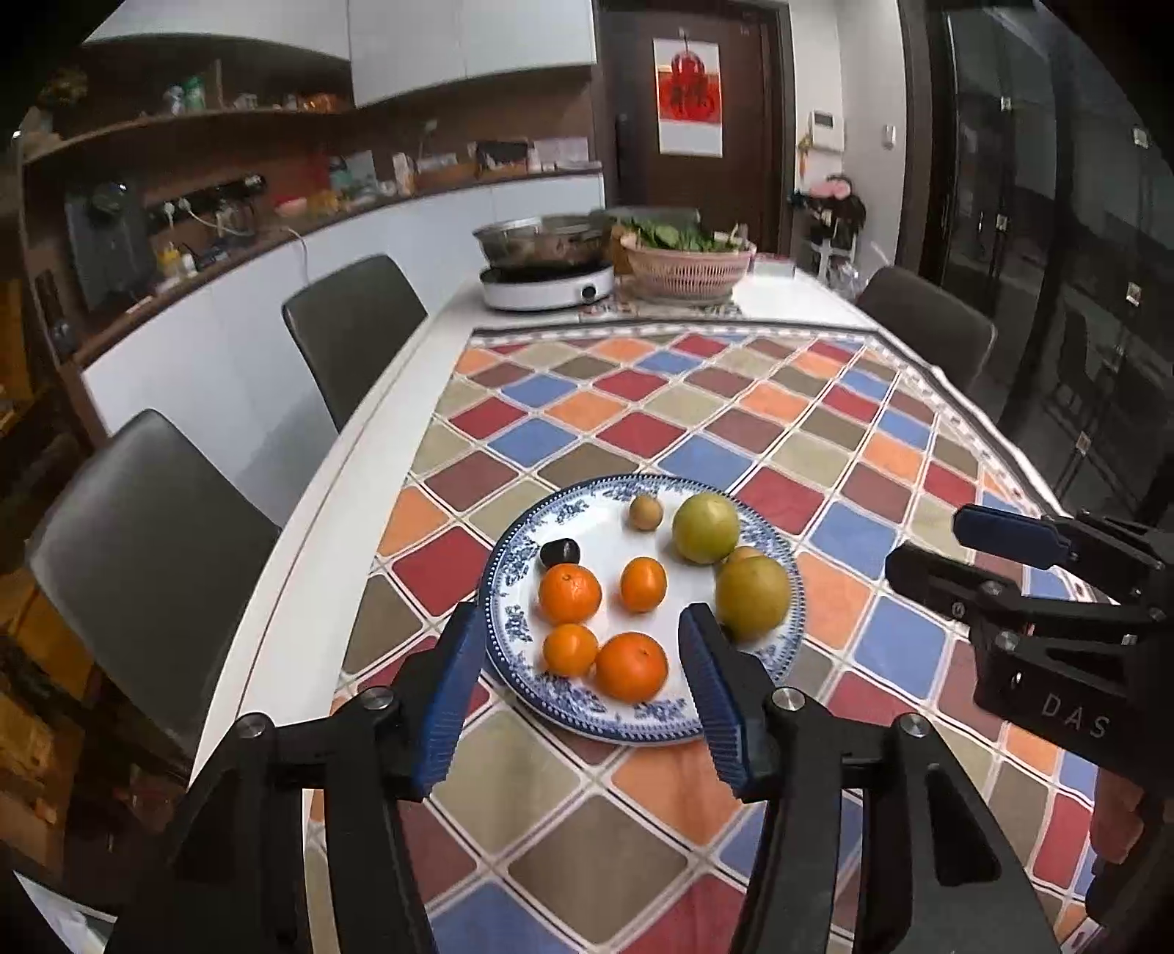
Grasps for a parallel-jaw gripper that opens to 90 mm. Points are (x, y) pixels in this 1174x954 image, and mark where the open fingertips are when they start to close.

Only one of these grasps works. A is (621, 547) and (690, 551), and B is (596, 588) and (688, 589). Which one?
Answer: B

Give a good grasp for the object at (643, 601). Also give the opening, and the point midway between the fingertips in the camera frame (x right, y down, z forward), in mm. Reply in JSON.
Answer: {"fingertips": [[605, 598], [679, 602]], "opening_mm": 50, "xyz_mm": [40, 67, 291]}

